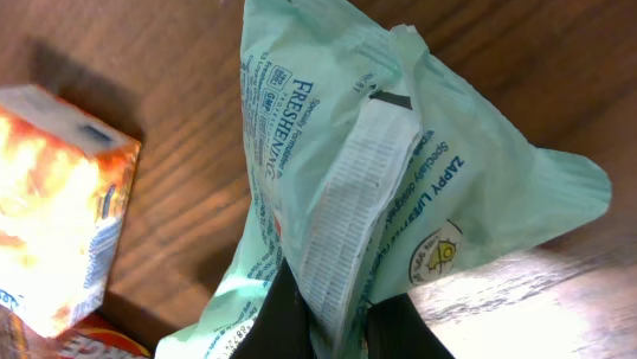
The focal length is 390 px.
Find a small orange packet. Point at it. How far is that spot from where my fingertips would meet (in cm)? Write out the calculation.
Where the fingertips would meet: pixel (326, 285), depth ≈ 9.5 cm
Small orange packet: pixel (44, 161), depth ≈ 11.5 cm
Forward = object depth - fingertip depth = 11.5 - 9.5 = 2.0 cm
Right of the fingertips ≈ -8.5 cm
Down from the fingertips ≈ -3.0 cm
Total distance = sqrt(forward^2 + right^2 + down^2) = sqrt(2.0^2 + (-8.5)^2 + (-3.0)^2) = 9.2 cm
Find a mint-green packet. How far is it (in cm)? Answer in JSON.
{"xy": [407, 188], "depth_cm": 7.7}
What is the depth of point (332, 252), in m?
0.07
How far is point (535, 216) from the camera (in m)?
0.09
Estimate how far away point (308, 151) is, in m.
0.08
